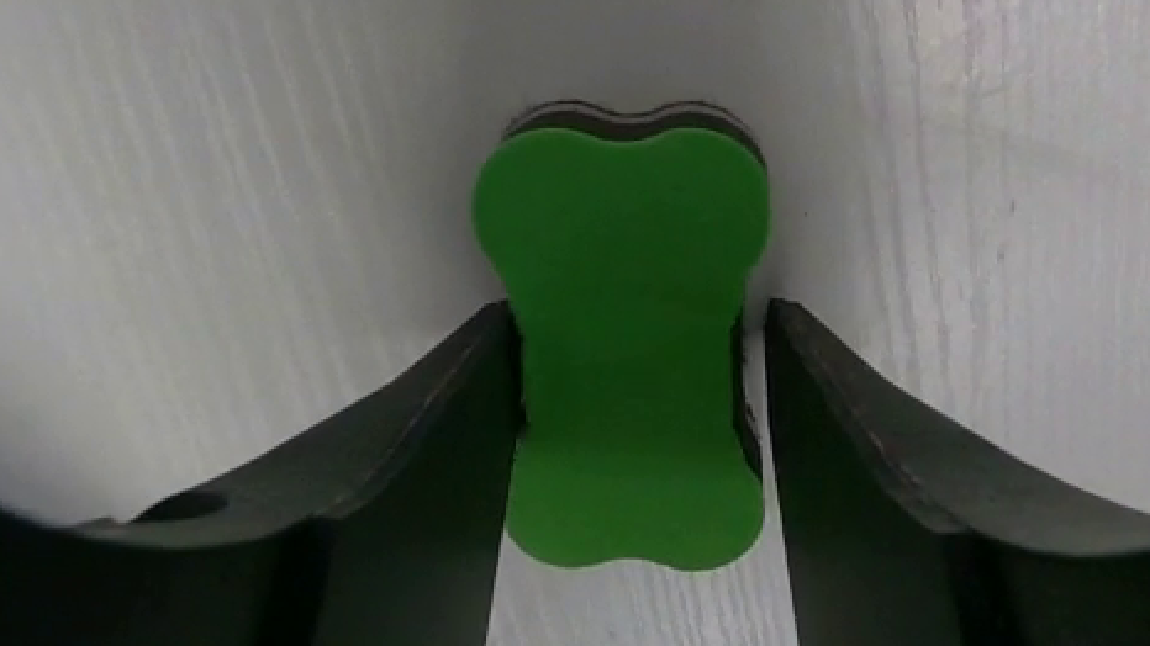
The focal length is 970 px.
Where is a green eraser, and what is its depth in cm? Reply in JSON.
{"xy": [620, 225], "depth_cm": 13.4}
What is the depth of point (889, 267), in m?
0.154
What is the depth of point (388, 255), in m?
0.156
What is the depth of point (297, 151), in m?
0.150
